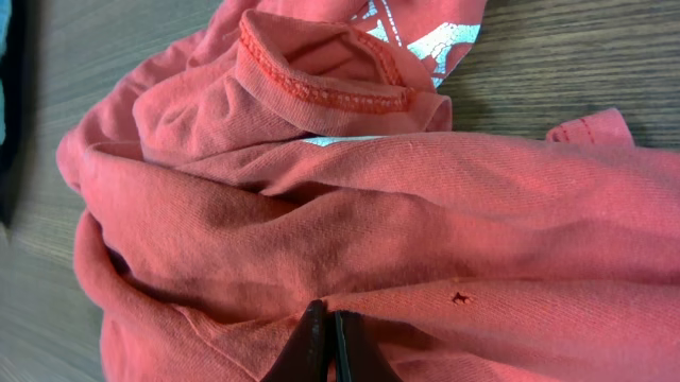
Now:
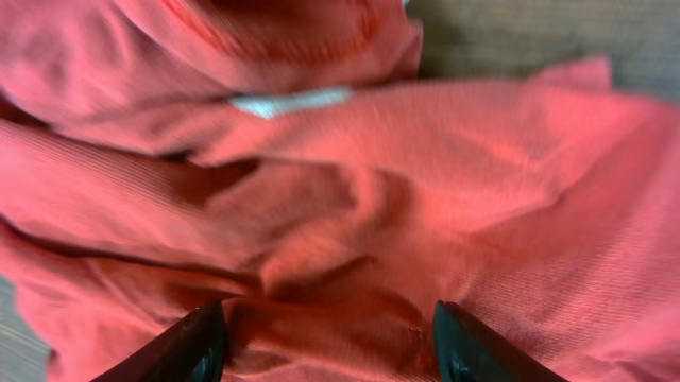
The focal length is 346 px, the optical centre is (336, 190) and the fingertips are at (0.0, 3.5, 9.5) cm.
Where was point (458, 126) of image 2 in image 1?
[483, 160]
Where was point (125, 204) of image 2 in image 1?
[208, 220]
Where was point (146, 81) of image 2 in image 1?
[242, 127]
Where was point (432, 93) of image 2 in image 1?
[460, 135]
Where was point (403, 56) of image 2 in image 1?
[437, 123]
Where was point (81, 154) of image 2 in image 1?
[184, 179]
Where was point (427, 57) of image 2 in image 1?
[458, 126]
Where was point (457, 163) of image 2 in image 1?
[483, 191]
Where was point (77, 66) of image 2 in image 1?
[197, 122]
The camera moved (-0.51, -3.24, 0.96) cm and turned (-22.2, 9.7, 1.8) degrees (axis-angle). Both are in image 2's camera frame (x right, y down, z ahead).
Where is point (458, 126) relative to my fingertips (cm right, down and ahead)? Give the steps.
In image 1: (483, 160)
Lens distortion: small
With the camera's turn undone = (483, 160) rotated by (22.2, -9.7, -1.8) degrees = (427, 14)
Shift in y = 14 − 126 = -112 px
Pixels from centre = 14 − 190 = -176 px
Depth = (focal length × move down − pixels from centre × move ahead) / shift = (346 × (-3.24) − (-176) × 0.96) / (-112) = (-1121.04 − (-168.96)) / (-112) = -952.08 / (-112) = 8.5 cm
Right of the camera = (x − centre x) × depth / focal length = (458 − 336) × 8.5 / 346 = 3.0 cm
Down from the camera = (y − centre y) × depth / focal length = (126 − 190) × 8.5 / 346 = -1.6 cm
Offset = (right, down, depth) − fingertips = (3.0, -1.6, 8.5) − (0.0, 3.5, 9.5) = (3.0, -5.1, -1.0) cm
Is that point where the fingertips would close? no
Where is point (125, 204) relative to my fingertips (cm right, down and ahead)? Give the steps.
In image 1: (208, 220)
Lens distortion: small
With the camera's turn undone = (208, 220) rotated by (22.2, -9.7, -1.8) degrees = (127, 85)
Shift in y = 85 − 204 = -119 px
Pixels from centre = 85 − 190 = -105 px
Depth = (focal length × move down − pixels from centre × move ahead) / shift = (346 × (-3.24) − (-105) × 0.96) / (-119) = (-1121.04 − (-100.8)) / (-119) = -1020.24 / (-119) = 8.6 cm
Right of the camera = (x − centre x) × depth / focal length = (125 − 336) × 8.6 / 346 = -5.2 cm
Down from the camera = (y − centre y) × depth / focal length = (204 − 190) × 8.6 / 346 = 0.3 cm
Offset = (right, down, depth) − fingertips = (-5.2, 0.3, 8.6) − (0.0, 3.5, 9.5) = (-5.2, -3.2, -0.9) cm
Is that point where the fingertips would close? no
